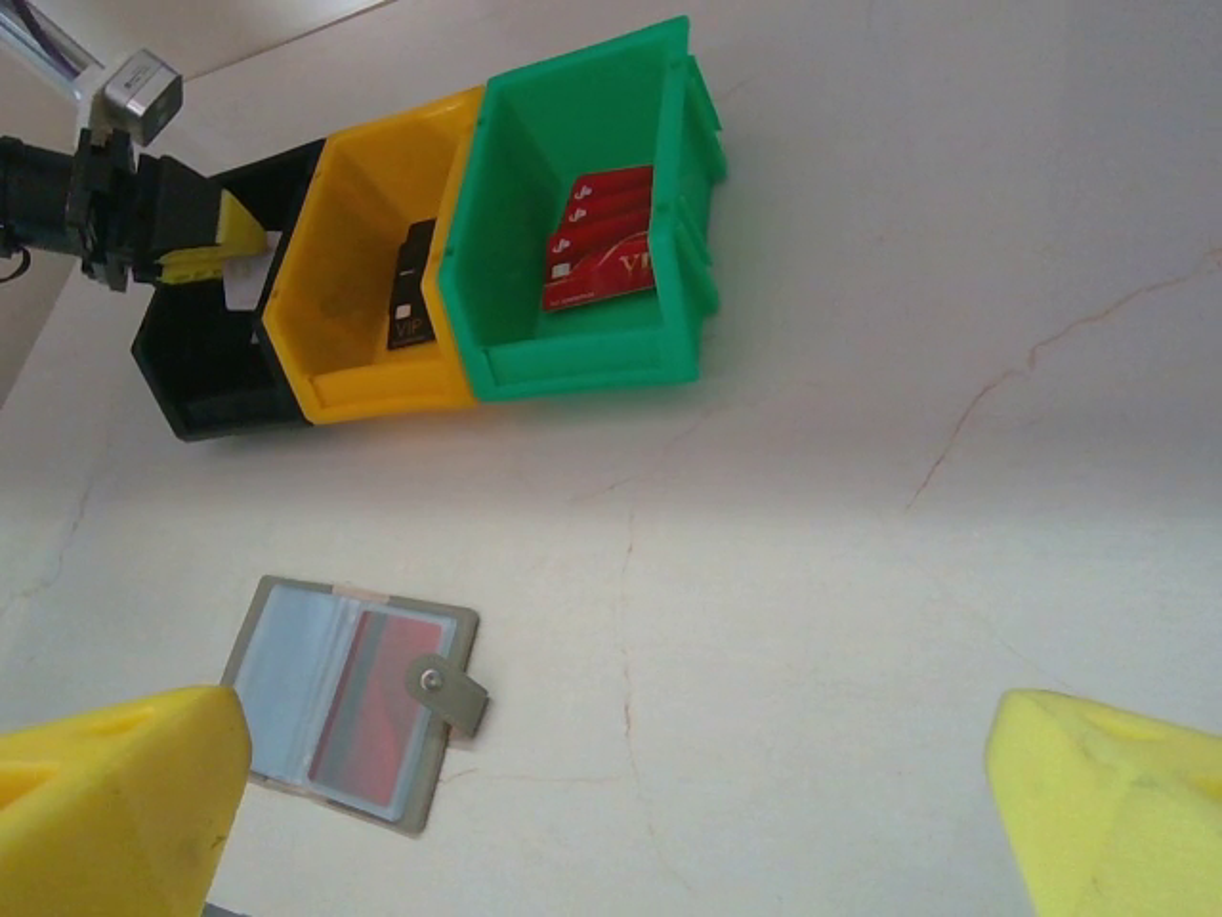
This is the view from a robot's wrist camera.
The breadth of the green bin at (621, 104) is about 0.131 m.
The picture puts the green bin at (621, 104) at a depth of 0.403 m.
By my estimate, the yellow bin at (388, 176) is 0.477 m from the camera.
